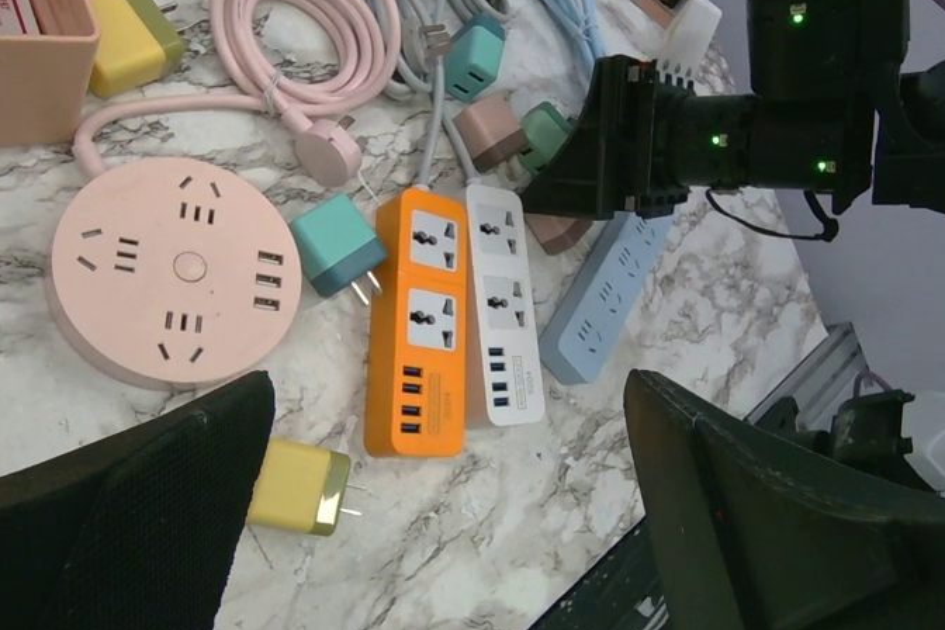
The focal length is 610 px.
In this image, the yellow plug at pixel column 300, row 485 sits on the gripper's left.
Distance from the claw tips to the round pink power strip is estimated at 18.6 centimetres.
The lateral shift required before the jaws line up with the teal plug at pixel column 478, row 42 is 1.1 centimetres right.
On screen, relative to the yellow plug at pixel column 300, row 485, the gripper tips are higher.
